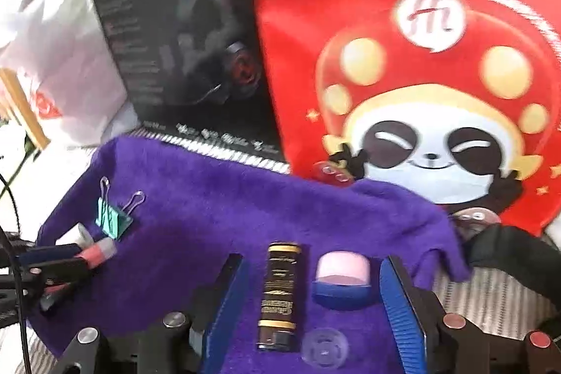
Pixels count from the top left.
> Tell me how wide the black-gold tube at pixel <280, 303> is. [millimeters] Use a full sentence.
From the image, the width of the black-gold tube at pixel <280, 303> is estimated at 29 millimeters.
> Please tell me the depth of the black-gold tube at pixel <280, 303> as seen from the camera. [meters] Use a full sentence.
The distance from the camera to the black-gold tube at pixel <280, 303> is 0.184 meters.
